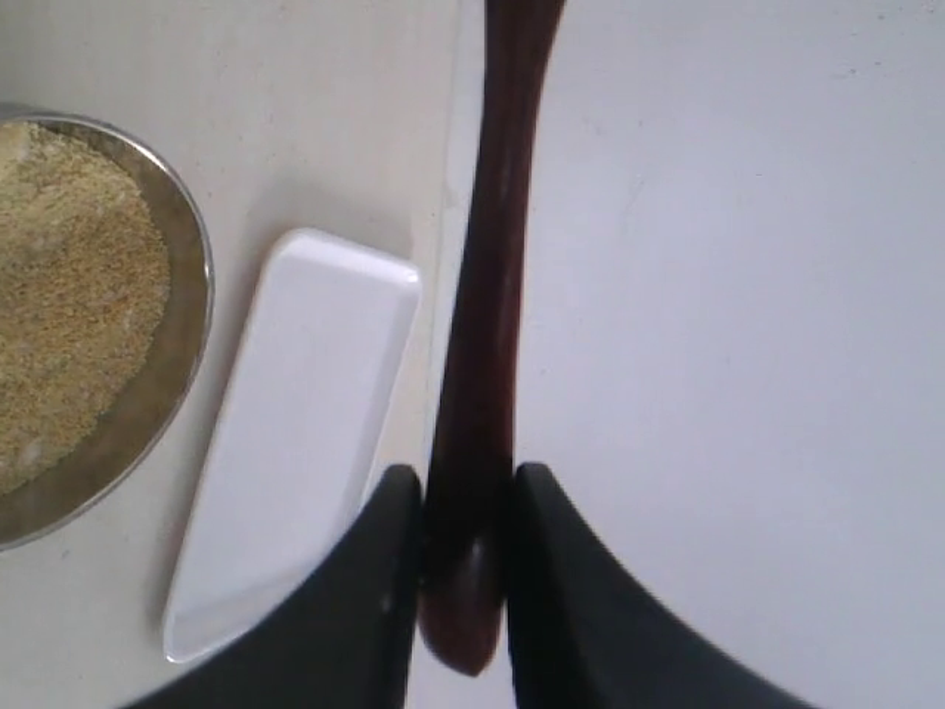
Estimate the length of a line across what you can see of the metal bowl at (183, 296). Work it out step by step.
Actual size: about 12.9 cm
Edges: (106, 126), (106, 494)
Size in pixels = 494 - 126 = 368 px
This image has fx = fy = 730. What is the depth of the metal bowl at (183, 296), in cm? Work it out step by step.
Depth = focal length * actual size / size in pixels = 730 * 12.9 / 368 = 25.6 cm
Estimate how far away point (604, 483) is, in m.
0.61
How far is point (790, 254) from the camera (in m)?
0.48
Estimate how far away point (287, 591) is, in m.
0.53
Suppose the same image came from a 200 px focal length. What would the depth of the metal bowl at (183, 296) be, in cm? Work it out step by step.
Depth = focal length * actual size / size in pixels = 200 * 12.9 / 368 = 7.0 cm
